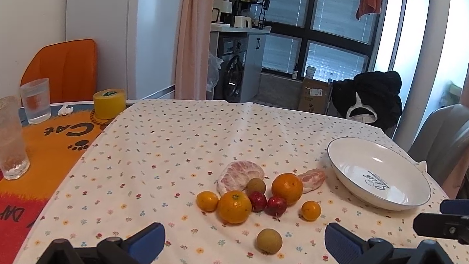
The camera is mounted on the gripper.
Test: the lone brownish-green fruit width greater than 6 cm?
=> no
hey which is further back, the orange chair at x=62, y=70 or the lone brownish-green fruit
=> orange chair
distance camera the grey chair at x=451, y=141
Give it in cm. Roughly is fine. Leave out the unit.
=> 85
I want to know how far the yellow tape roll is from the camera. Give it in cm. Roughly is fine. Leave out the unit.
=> 47
